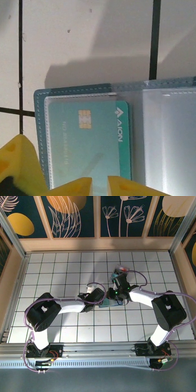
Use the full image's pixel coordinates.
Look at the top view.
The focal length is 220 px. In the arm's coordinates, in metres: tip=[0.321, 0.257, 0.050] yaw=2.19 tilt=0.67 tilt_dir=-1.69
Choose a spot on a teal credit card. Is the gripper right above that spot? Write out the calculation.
Teal credit card: at (89, 144)
Where the gripper would land: (130, 166)
Error right in the image: about -0.027 m
Error up in the image: about 0.011 m
Image right, in the arm's axes = (cos(yaw), sin(yaw)) = (cos(2.19), sin(2.19)) = (-0.580, 0.814)
Image up, in the arm's axes = (-sin(yaw), cos(yaw)) = (-0.814, -0.580)
Move = error right * image right + error up * image up = -0.027 * (-0.580, 0.814) + 0.011 * (-0.814, -0.580) = (0.007, -0.028) m
Goal = tip + move = (0.321, 0.257) + (0.007, -0.028) = (0.328, 0.229) m
Distance to move = sqrt(0.007^2 + (-0.028)^2) = 0.029 m
Lined up (within 0.02 m)? 0.029 >= 0.02, so no
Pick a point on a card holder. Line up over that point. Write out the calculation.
Card holder: at (40, 138)
Where the gripper would land: (130, 166)
Error right in the image: about -0.070 m
Error up in the image: about 0.011 m
Image right, in the arm's axes = (cos(yaw), sin(yaw)) = (cos(2.19), sin(2.19)) = (-0.580, 0.814)
Image up, in the arm's axes = (-sin(yaw), cos(yaw)) = (-0.814, -0.580)
Move = error right * image right + error up * image up = -0.070 * (-0.580, 0.814) + 0.011 * (-0.814, -0.580) = (0.032, -0.063) m
Goal = tip + move = (0.321, 0.257) + (0.032, -0.063) = (0.353, 0.194) m
Distance to move = sqrt(0.032^2 + (-0.063)^2) = 0.071 m
Lined up before moving (within 0.02 m)? 0.071 >= 0.02, so no
